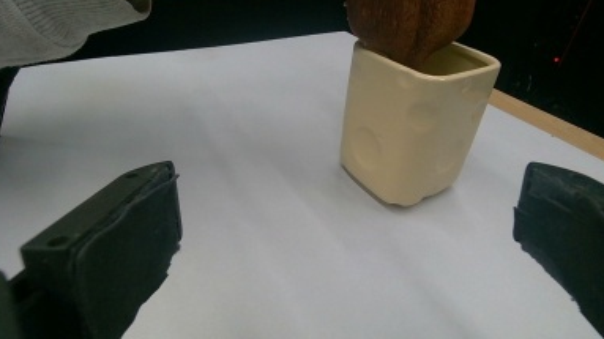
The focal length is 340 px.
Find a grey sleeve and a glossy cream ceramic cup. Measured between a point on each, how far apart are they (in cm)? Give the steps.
Grey sleeve: at (51, 3), depth ~ 21.0 cm
Glossy cream ceramic cup: at (413, 109), depth ~ 20.9 cm
Gap across the image ~ 23.3 cm
Depth gap = 21.0 - 20.9 = 0.1 cm
Straight-line distance = sqrt(gap across the image**2 + depth gap**2) = sqrt(23.3**2 + 0.1**2) = 23.3 cm
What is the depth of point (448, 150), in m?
0.239
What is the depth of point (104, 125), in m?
0.327
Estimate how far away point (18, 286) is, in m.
0.053
